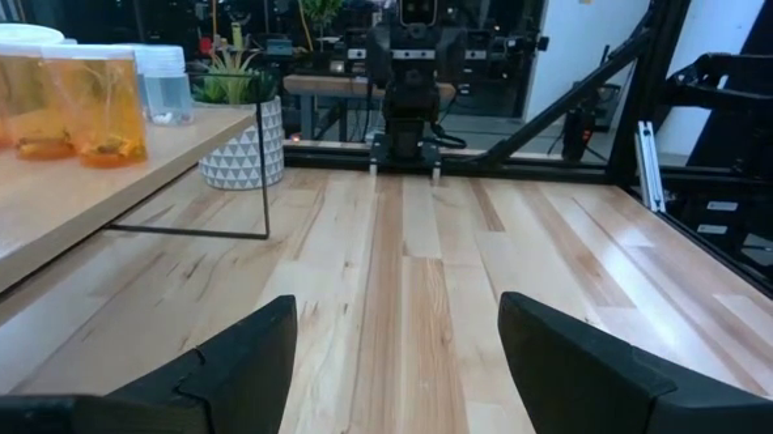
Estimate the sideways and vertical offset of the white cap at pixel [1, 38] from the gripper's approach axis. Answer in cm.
Left: 21.3 centimetres and up: 8.2 centimetres.
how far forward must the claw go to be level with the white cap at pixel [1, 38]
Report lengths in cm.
16.5 centimetres.
